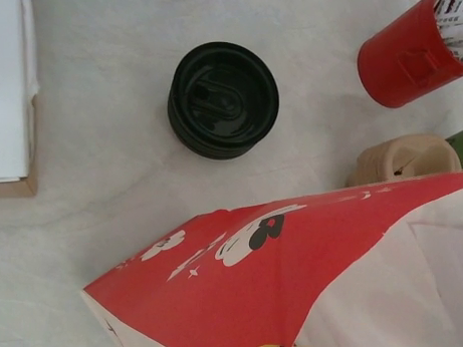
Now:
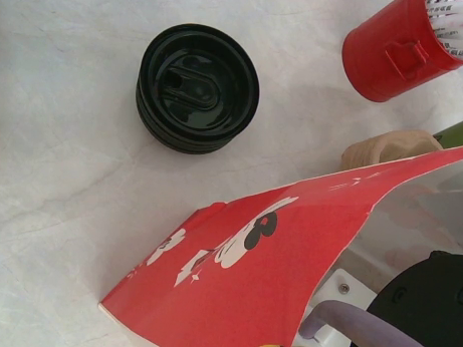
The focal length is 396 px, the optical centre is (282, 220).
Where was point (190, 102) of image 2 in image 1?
[216, 112]
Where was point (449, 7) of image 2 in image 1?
[456, 18]
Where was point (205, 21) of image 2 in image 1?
[229, 38]
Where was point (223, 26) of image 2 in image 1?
[245, 42]
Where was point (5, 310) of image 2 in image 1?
[55, 299]
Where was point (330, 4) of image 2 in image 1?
[346, 17]
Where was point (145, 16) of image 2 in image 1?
[175, 35]
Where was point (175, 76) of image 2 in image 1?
[202, 89]
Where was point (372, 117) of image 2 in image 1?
[387, 122]
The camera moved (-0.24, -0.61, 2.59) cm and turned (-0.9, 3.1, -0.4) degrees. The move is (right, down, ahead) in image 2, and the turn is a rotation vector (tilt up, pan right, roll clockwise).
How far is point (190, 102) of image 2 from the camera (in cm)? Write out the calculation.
Same point in image 1: (216, 112)
Lens distortion: small
With the camera's turn undone = (216, 112) rotated by (0.9, -3.1, 0.4) degrees = (194, 104)
Disparity in x = 194 - 190 = 4 px, too small to triangulate
Depth by eye ≈ 30.5 cm
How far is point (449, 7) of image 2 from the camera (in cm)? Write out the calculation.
Same point in image 1: (456, 18)
Lens distortion: small
With the camera's turn undone = (456, 18) rotated by (0.9, -3.1, 0.4) degrees = (434, 16)
Disparity in x = 434 - 449 = -15 px
Pixels from centre = 434 - 282 = 152 px
Depth = (focal length × move right - pixels from centre × move ahead) / disparity = (396 × (-0.24) - 152 × 2.59) / (-15) = (-95.04 - 393.68) / (-15) = -488.72 / (-15) = 32.6 cm
